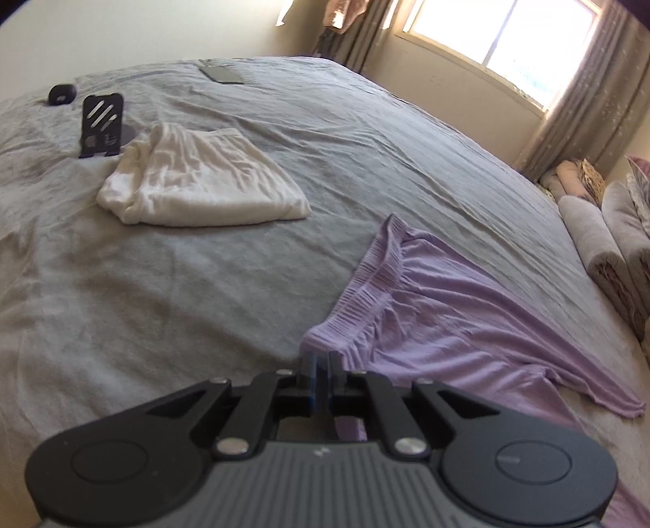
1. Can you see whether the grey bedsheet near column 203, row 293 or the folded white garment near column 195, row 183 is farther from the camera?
The folded white garment
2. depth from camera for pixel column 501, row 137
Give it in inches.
76.3 inches
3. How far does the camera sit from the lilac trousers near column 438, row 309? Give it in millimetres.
267 millimetres
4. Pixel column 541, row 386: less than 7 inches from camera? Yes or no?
No
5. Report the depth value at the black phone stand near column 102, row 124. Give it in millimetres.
267 millimetres
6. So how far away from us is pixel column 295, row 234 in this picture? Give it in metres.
0.274 metres
